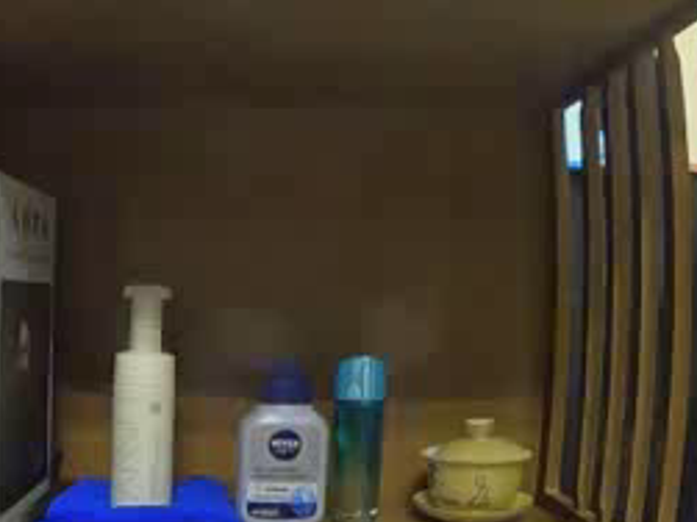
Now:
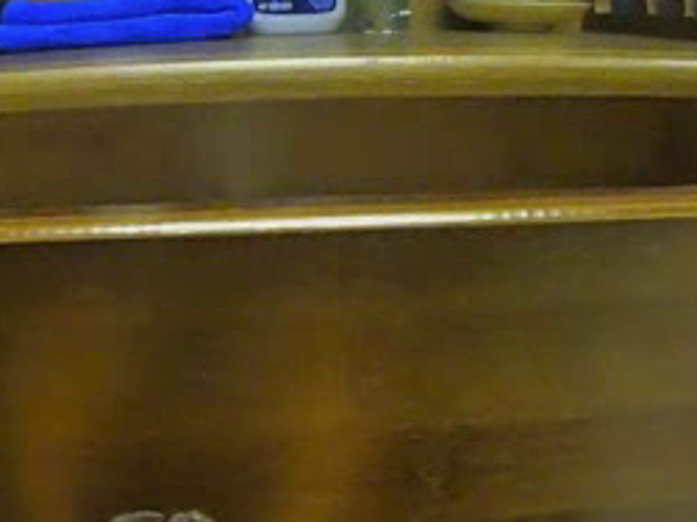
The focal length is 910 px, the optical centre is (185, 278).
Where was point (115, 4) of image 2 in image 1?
[136, 516]
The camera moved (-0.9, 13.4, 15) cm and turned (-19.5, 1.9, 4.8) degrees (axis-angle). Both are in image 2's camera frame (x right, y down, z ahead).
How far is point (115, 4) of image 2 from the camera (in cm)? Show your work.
Match in image 1: (136, 516)
Lens distortion: too large to triangulate
Depth by eye ≈ 44.4 cm
